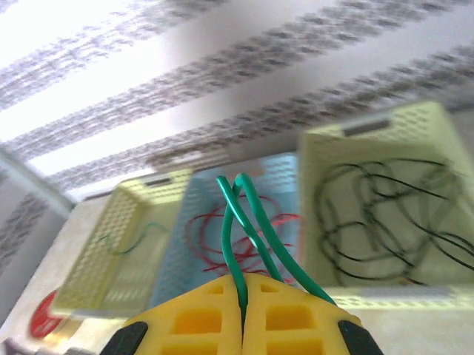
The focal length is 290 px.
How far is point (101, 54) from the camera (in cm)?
53.8
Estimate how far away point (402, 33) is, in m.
0.449
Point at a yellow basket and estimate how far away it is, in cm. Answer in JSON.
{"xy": [109, 282], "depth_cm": 58.0}
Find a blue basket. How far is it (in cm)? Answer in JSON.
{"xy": [274, 174], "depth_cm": 51.8}
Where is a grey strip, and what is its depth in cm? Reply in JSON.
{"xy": [316, 33], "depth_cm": 46.7}
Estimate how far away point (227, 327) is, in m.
0.062
